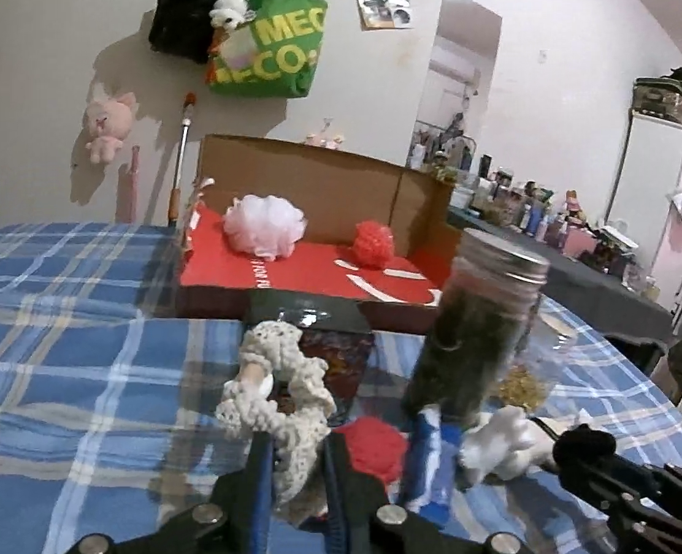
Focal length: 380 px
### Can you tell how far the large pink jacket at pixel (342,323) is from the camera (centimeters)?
no large pink jacket visible

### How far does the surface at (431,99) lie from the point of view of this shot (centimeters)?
398.9

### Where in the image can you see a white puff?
(265,224)

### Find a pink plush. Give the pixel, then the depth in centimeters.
(107,126), 98.3 cm

